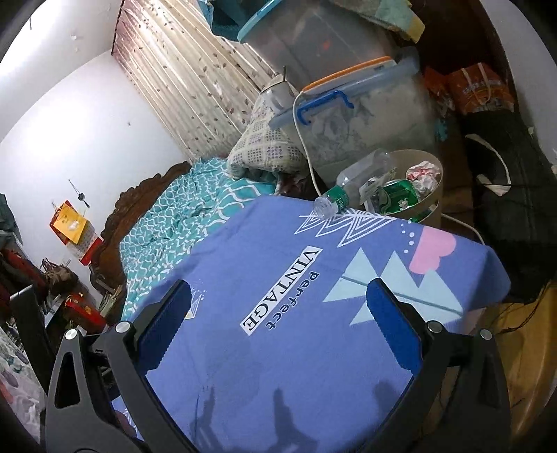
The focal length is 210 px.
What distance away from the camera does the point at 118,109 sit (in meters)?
1.783

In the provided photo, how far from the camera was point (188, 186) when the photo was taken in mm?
2007

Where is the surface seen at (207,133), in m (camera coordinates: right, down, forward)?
(-0.697, -0.880, 1.893)

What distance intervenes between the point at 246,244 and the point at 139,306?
53.0cm

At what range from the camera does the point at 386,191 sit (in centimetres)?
35.7

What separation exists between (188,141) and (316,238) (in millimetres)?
2379

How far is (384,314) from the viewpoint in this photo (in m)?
0.089

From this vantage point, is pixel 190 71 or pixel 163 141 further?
pixel 163 141

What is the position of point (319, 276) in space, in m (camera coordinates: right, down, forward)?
(0.056, 0.073, 0.289)

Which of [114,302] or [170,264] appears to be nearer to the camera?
[170,264]

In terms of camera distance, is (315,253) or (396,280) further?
(315,253)

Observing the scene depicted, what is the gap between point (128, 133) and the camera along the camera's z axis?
1.918m

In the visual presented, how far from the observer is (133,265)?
3.789 feet

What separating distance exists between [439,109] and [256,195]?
97.7 centimetres

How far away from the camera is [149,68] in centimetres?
150.5

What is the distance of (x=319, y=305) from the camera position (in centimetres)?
25.0

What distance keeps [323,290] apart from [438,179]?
291 millimetres

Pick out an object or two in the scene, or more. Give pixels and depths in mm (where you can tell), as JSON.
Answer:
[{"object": "beige waste bin", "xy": [433, 200], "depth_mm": 293}, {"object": "black bag", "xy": [507, 198]}, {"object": "clear plastic bottle", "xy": [358, 177]}, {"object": "green can", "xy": [397, 194], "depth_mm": 346}, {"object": "teal quilt", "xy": [181, 216]}]
